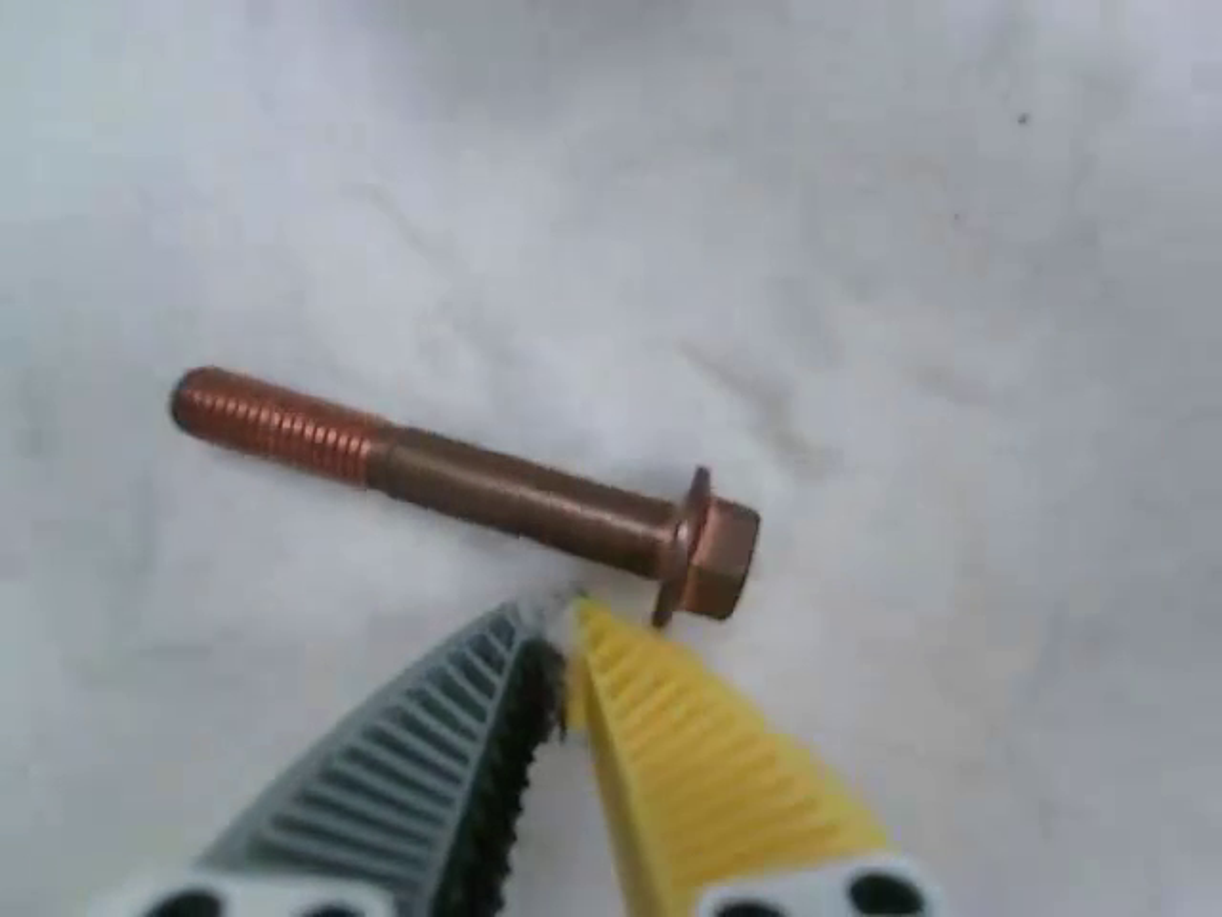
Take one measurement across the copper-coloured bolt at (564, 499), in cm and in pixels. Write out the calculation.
Physical size ≈ 6.5 cm
Endpoints: (294, 390), (747, 573)
Size in the image = √((747 - 294)² + (573 - 390)²) = 489 px
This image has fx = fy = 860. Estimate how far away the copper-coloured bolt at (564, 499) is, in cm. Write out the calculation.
Depth = focal length × physical size / size in the image = 860 × 6.5 / 489 = 11.4 cm
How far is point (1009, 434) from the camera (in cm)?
11.2
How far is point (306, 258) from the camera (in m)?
0.12
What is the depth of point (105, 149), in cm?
11.5
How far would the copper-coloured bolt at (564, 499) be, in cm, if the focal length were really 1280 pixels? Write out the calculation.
Depth = focal length × physical size / size in the image = 1280 × 6.5 / 489 = 17.0 cm
